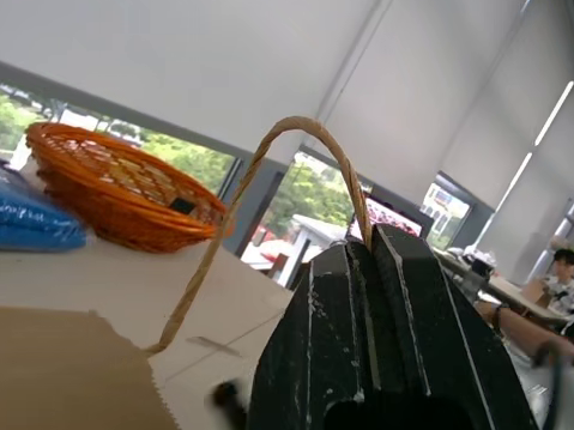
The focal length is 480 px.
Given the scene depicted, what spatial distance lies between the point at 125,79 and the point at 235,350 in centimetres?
64.4

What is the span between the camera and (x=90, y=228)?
1.672 ft

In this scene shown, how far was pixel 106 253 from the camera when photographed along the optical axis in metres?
0.54

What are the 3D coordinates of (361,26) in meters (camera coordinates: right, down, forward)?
(0.232, -0.585, 1.461)

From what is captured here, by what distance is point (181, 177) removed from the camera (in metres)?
0.75

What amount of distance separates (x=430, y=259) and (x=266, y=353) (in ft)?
0.10

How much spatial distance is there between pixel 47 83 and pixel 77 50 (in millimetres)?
75

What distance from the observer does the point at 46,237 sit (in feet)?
1.52

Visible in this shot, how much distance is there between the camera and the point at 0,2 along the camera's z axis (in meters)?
0.69

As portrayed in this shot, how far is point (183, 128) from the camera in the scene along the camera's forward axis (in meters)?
1.10

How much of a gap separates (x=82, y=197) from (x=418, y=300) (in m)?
0.52

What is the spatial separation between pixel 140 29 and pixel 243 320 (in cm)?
62.0

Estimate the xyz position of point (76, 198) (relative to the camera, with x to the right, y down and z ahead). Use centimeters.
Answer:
(-23.1, -1.8, 53.7)

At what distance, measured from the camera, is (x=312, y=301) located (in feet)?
0.22

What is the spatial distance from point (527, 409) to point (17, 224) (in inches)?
18.32

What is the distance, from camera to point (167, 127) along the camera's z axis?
1.06 metres

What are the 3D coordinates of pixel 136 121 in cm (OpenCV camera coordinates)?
(-30.6, -19.1, 99.0)

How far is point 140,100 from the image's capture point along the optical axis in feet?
3.17
